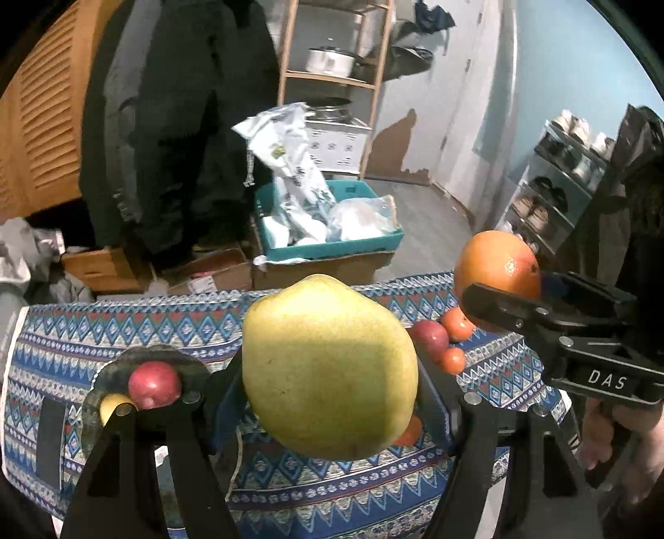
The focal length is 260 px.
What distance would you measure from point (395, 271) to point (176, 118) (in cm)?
98.1

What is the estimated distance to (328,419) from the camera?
70 millimetres

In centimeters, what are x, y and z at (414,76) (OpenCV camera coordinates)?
(53.9, -130.5, 117.9)

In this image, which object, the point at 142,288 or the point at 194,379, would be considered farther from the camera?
the point at 142,288

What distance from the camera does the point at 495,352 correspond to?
414 millimetres

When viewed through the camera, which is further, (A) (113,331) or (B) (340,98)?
(B) (340,98)

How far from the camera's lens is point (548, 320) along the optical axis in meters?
0.082

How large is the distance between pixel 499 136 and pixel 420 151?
62.8 centimetres

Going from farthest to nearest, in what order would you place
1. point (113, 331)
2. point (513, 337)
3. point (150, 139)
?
point (513, 337) → point (150, 139) → point (113, 331)

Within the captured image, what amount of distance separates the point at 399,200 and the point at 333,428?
1.685 meters

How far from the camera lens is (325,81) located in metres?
0.779

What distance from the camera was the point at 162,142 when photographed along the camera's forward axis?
35.3cm

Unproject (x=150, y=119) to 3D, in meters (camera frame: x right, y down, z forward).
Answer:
(-0.344, -0.306, 0.321)

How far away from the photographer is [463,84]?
1.226 meters

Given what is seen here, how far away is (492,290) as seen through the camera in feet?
0.374

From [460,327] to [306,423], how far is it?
402mm

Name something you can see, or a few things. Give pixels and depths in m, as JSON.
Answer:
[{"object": "dark plate", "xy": [189, 366], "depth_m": 0.273}]

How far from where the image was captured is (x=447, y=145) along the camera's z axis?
1.589 m
